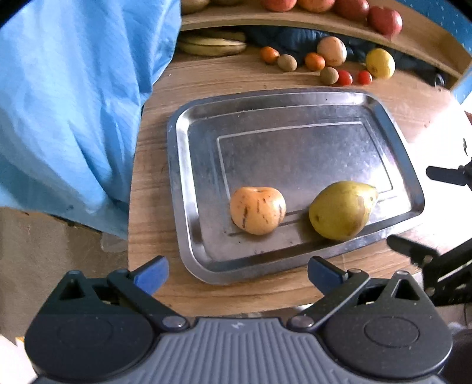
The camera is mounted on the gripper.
Q1. In terms of the image's left and right, which way does the tan round fruit at column 256, row 209 go to reach the lemon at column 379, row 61?
A1. right

Q2. With respect to the picture, does the tan round fruit at column 256, row 209 head down or up to reach the lemon?
A2. up

Q3. Quick check: is the tan round fruit at column 256, row 209 more than 20 millimeters wide? Return a boolean.
A3. True

Q4. In the displayed image, does the tan round fruit at column 256, row 209 lie down or up relative to the metal tray at column 295, row 141?
A4. down

Q5. Which direction, right or left, gets the lemon over to the metal tray at column 295, row 141?
A5. left

